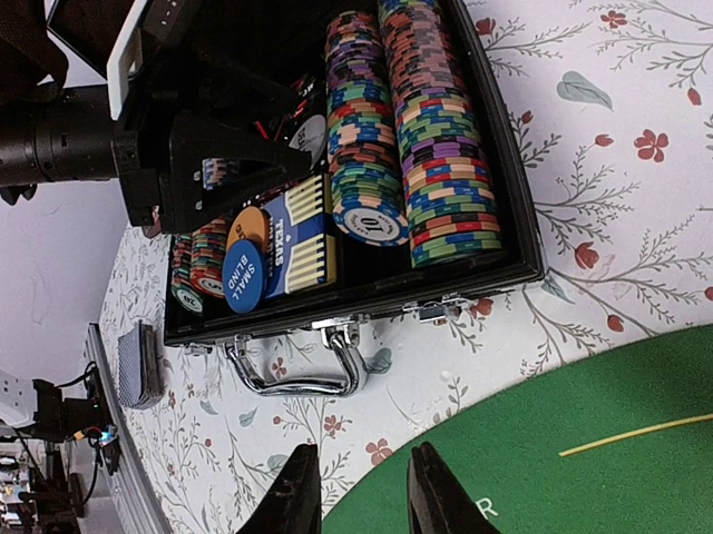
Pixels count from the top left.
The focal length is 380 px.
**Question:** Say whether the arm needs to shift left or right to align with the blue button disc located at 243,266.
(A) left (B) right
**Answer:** (A)

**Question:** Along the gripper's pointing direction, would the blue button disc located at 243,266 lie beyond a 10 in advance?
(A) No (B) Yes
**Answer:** (A)

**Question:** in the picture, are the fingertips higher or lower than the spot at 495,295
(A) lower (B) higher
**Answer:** (A)

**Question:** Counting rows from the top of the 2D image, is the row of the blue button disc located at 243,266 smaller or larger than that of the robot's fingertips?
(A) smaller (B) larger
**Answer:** (A)

